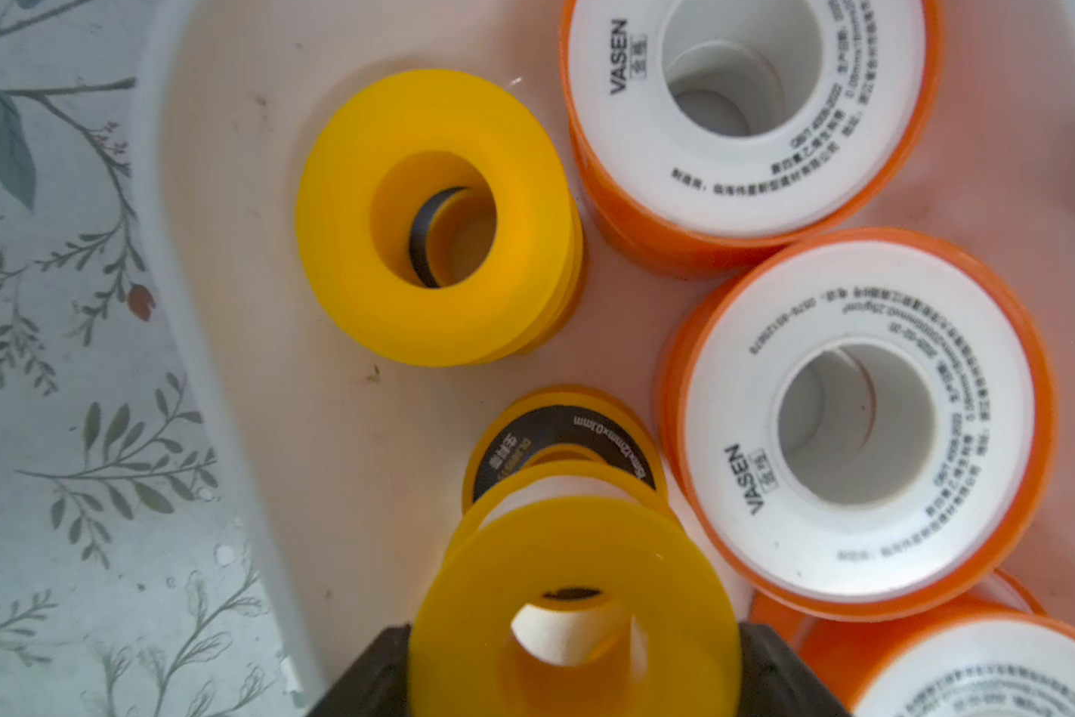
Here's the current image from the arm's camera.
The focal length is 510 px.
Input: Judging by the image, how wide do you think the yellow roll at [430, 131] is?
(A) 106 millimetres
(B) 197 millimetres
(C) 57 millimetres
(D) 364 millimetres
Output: (C)
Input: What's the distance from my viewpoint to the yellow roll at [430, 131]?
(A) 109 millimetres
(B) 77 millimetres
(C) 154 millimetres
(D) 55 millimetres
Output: (A)
